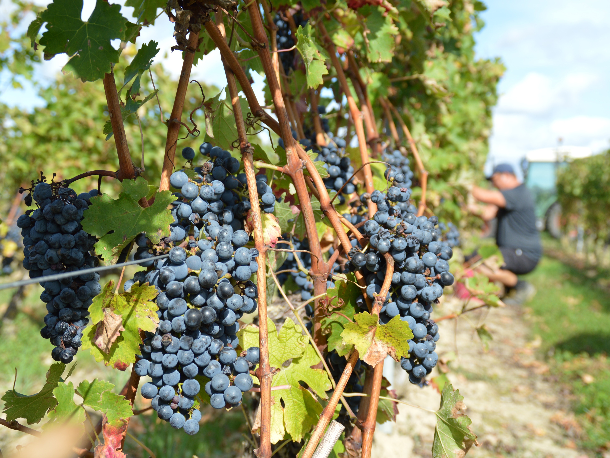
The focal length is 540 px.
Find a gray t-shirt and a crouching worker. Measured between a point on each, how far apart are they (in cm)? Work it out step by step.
Gray t-shirt: pixel (518, 223), depth ≈ 410.5 cm
Crouching worker: pixel (511, 231), depth ≈ 414.4 cm
Gap in the image plane ≈ 7.4 cm
Depth gap = 414.4 - 410.5 = 3.9 cm
Total distance = √(gap in the image plane² + depth gap²) = √(7.4² + 3.9²) = 8.4 cm
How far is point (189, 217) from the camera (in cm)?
108.8
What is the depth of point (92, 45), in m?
1.054
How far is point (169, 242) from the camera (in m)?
1.074
